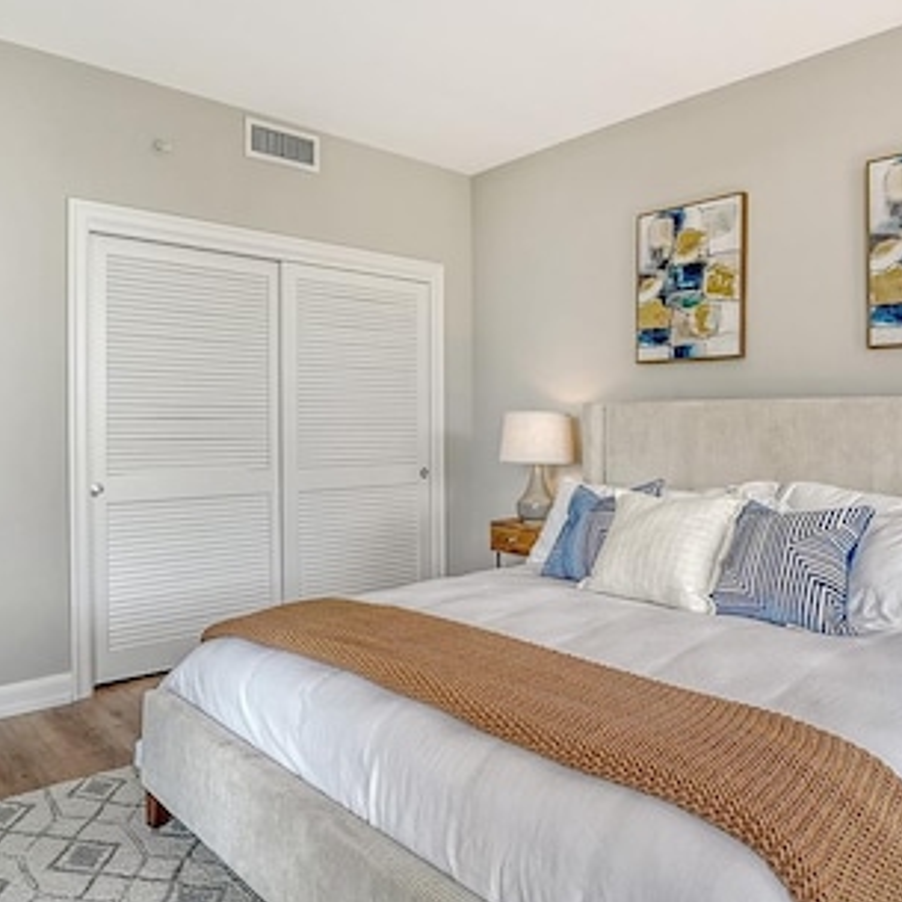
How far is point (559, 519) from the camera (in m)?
3.318
